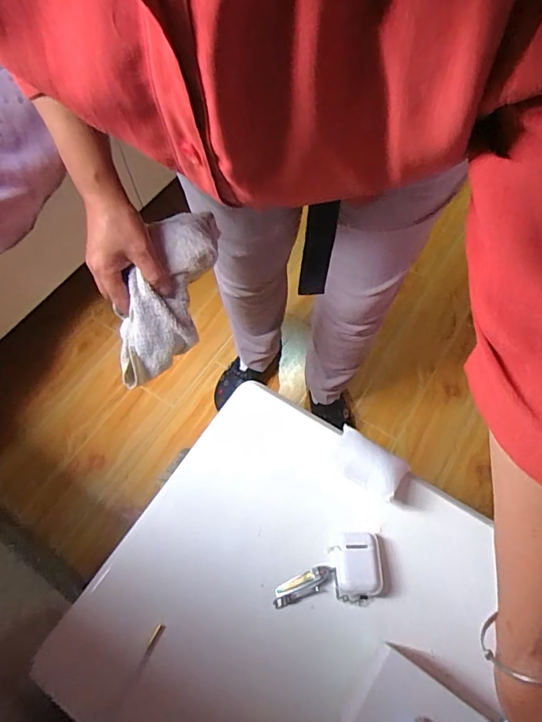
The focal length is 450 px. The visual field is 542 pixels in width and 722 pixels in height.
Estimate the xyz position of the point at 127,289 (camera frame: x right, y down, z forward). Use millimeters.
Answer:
(-154, -77, 485)

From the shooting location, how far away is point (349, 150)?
224 mm

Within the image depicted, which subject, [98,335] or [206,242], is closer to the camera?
[206,242]

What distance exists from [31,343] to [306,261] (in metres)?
0.91

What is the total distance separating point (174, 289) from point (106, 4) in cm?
32.8

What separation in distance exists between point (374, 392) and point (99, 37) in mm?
967

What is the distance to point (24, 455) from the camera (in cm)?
106.8

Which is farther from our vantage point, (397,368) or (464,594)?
(397,368)

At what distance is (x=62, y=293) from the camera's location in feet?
3.94

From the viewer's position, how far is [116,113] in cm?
23.8

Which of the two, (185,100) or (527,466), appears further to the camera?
(527,466)

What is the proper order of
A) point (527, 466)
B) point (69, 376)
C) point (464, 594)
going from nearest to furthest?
point (527, 466)
point (464, 594)
point (69, 376)

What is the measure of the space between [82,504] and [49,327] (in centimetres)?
47.0

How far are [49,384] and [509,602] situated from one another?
1113 mm

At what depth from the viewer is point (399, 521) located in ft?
1.61

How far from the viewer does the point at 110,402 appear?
1.11 metres

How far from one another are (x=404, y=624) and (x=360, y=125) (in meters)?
0.45

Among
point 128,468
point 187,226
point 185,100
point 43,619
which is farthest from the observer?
point 128,468

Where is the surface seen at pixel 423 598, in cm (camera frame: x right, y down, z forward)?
(15.3, 23.8, 45.3)

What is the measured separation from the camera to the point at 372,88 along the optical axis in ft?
0.61

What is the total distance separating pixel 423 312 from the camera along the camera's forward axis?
1170mm

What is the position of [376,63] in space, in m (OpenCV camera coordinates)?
(0.041, -0.115, 0.175)

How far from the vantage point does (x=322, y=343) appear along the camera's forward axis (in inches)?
33.69
